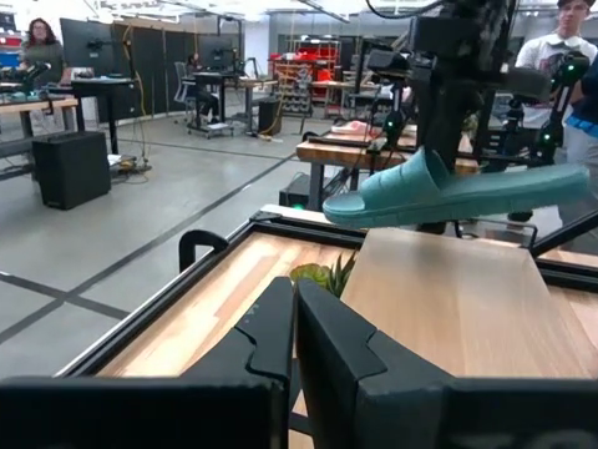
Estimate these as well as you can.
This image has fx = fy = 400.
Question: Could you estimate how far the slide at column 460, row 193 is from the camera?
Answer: Around 0.43 m

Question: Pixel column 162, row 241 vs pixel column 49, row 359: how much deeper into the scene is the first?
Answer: Around 1.20 m

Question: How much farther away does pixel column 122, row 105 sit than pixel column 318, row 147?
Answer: Around 2.72 m

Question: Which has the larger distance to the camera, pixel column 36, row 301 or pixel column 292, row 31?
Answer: Pixel column 292, row 31

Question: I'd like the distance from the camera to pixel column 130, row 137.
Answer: Around 5.46 m

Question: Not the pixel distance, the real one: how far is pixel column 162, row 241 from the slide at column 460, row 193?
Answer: Around 2.75 m

